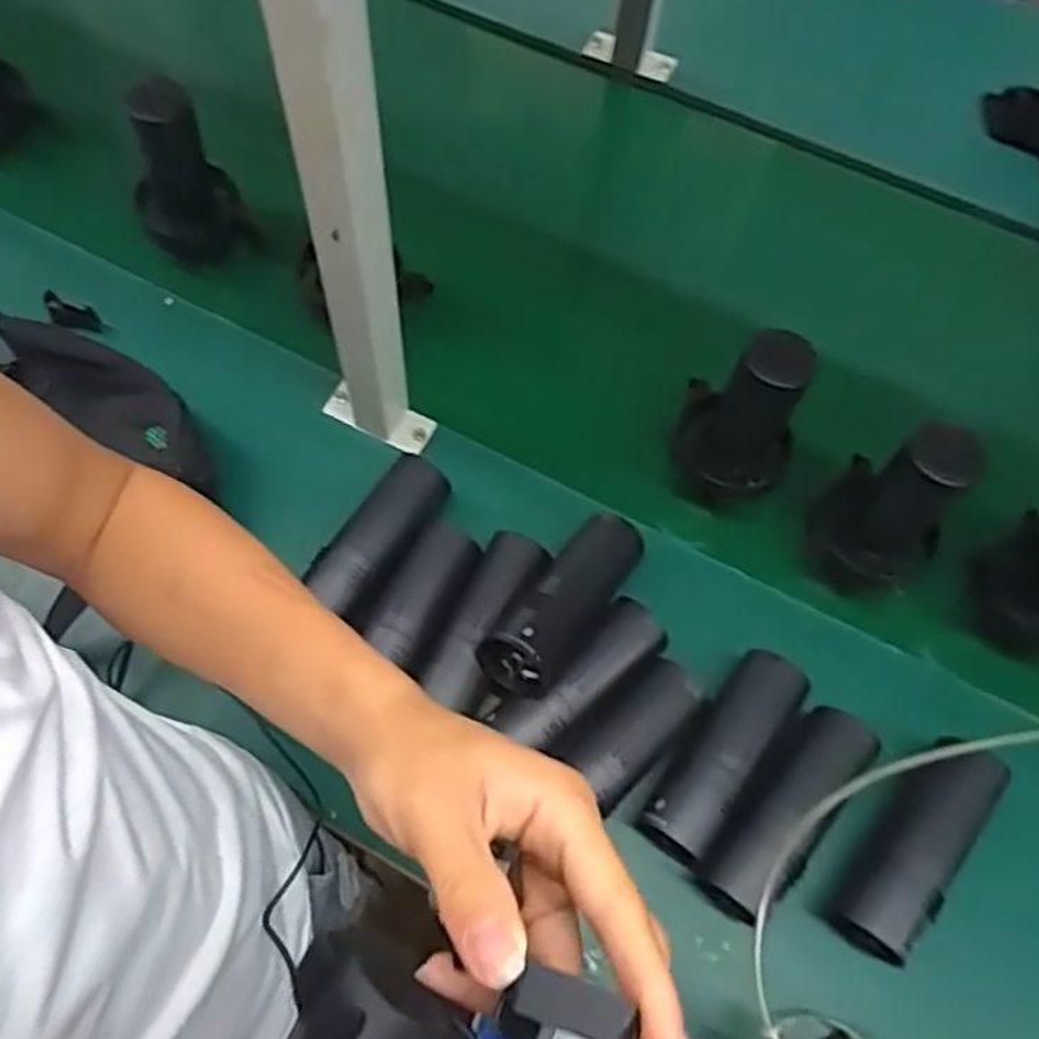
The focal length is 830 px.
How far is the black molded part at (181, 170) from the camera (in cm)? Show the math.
Edges: (131, 88), (220, 262)
Actual size ~ 17.8 cm
Size in the image = sqrt((220 - 131)**2 + (262 - 88)**2) = 195 px
Depth = focal length * actual size / size in the image = 830 * 17.8 / 195 = 75.8 cm
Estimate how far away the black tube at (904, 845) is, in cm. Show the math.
Edges: (988, 751), (865, 950)
Actual size ~ 16.7 cm
Size in the image = sqrt((988 - 865)**2 + (950 - 751)**2) = 234 px
Depth = focal length * actual size / size in the image = 830 * 16.7 / 234 = 59.2 cm
